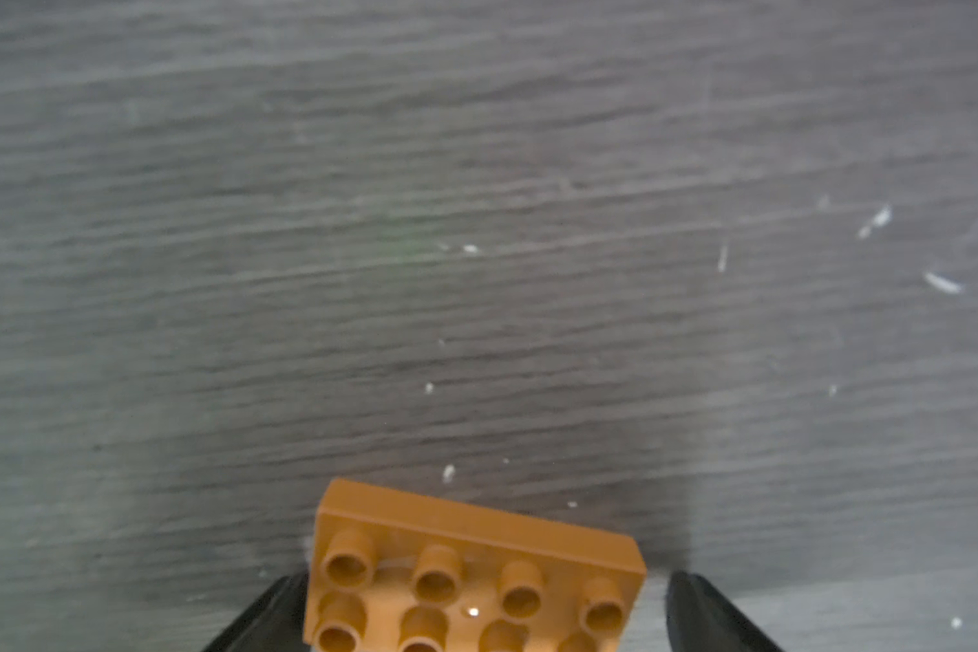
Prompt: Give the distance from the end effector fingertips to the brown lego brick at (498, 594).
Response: 1.7 cm

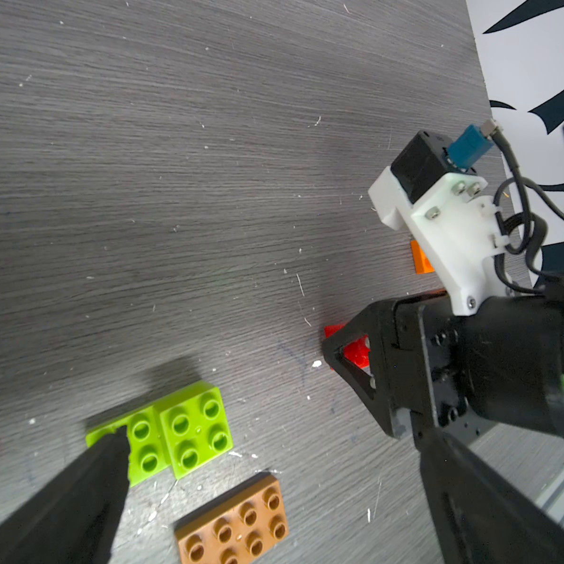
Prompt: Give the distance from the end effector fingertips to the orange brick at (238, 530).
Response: 12.4 cm

